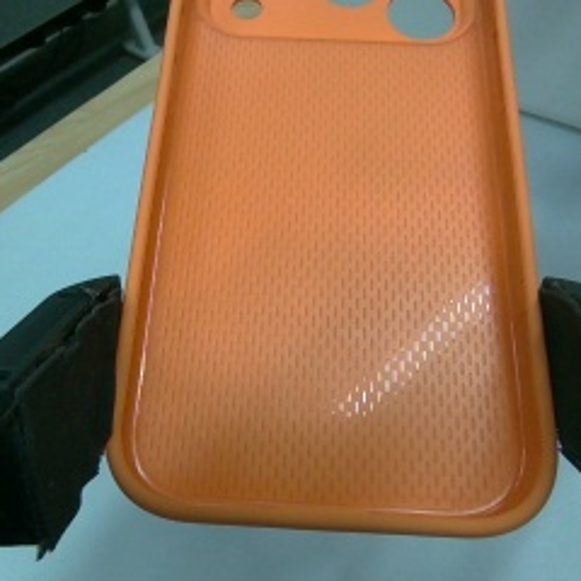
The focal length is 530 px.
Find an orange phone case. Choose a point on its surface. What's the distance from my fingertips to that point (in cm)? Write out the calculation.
Where the fingertips would meet: pixel (323, 325), depth ~ 11.4 cm
Orange phone case: pixel (332, 405), depth ~ 9.2 cm
Forward = object depth - fingertip depth = 9.2 - 11.4 = -2.2 cm
Right of the fingertips ~ 0.0 cm
Down from the fingertips ~ 1.3 cm
Straight-line distance = sqrt(forward**2 + right**2 + down**2) = sqrt((-2.2)**2 + 0.0**2 + 1.3**2) = 2.6 cm
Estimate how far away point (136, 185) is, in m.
0.348
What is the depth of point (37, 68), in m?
1.899
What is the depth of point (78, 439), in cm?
7.7
